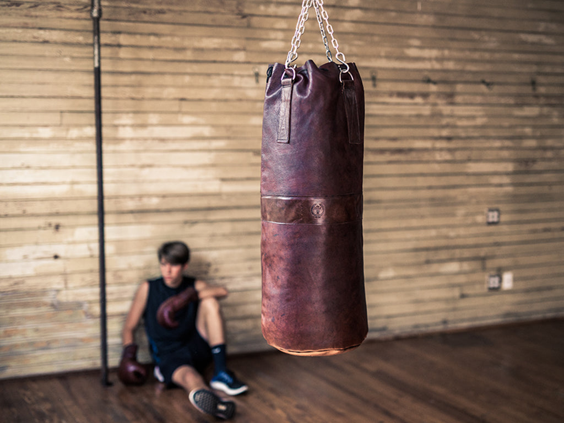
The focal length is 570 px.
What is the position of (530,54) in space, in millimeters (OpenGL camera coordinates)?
(2185, 1385, -5059)

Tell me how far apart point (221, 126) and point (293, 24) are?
3.19 feet

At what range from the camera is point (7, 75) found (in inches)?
151

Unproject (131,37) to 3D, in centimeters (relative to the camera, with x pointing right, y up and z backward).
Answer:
(-106, 123, -405)

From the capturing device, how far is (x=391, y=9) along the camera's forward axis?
15.3 ft

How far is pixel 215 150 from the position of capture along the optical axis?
4316mm

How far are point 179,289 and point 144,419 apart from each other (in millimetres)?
978

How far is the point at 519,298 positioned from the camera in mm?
5230

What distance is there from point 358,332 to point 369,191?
2.86 m

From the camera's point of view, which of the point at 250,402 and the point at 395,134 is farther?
the point at 395,134

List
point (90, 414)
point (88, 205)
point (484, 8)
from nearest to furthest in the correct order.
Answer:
point (90, 414), point (88, 205), point (484, 8)

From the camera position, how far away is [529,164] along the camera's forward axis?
16.9ft

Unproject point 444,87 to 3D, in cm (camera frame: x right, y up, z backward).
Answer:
(137, 105, -486)

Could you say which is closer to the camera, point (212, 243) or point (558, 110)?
point (212, 243)

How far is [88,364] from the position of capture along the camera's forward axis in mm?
4125

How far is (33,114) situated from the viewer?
12.8 ft

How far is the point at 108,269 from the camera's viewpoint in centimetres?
414

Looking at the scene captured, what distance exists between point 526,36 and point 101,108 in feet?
12.0

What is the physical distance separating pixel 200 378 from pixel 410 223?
7.29 feet

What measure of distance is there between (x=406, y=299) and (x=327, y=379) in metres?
1.33

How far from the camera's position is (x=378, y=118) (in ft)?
15.4

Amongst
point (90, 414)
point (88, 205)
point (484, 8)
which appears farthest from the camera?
point (484, 8)

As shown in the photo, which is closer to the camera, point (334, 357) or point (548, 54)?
point (334, 357)
